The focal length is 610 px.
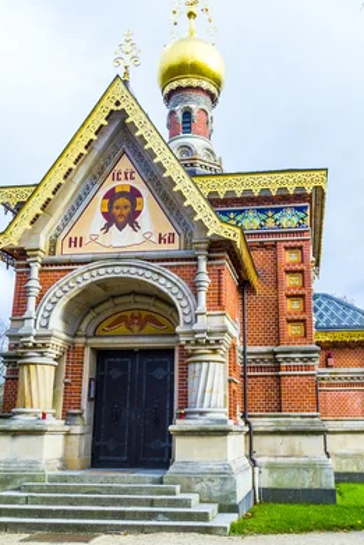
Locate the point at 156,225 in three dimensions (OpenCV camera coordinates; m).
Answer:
(-0.46, -0.88, 11.18)

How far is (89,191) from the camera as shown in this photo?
11.7m

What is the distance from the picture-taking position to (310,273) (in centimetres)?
1312

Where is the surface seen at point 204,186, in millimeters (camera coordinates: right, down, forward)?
(514, -1987, 13853)

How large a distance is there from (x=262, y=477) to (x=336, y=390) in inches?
204

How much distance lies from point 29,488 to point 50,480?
0.38 metres

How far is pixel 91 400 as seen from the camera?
38.8 ft

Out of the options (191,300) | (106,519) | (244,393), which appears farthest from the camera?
(244,393)

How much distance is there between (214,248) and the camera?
35.1ft

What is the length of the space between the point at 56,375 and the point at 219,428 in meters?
3.50

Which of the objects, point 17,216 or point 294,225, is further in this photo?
point 294,225

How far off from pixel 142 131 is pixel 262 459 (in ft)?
22.3

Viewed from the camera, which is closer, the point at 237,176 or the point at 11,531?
the point at 11,531

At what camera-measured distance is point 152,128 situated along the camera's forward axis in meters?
11.3

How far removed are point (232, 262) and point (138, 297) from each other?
1918mm

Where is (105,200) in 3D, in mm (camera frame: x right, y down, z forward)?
(-1451, -1381, 11585)

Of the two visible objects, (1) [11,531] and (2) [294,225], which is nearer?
(1) [11,531]

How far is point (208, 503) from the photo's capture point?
9261 mm

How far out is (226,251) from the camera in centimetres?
1077

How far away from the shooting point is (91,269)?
36.0 ft

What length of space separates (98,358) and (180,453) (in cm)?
312

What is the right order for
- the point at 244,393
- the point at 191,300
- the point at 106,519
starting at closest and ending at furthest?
the point at 106,519, the point at 191,300, the point at 244,393

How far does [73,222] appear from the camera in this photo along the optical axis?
11500 mm
